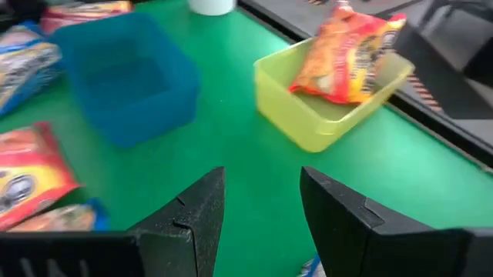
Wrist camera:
> To the gripper's fingertips, which is closer: the red Maruchan noodle packet at pixel (336, 76) or the blue bin at pixel (132, 73)?
the red Maruchan noodle packet
> In the camera view, which horizontal direction from the blue-edged packet at pixel (29, 55) is the gripper in?
right
> I need the gripper to get closer to the blue-edged packet at pixel (29, 55). In the image, should it go down or up?
up
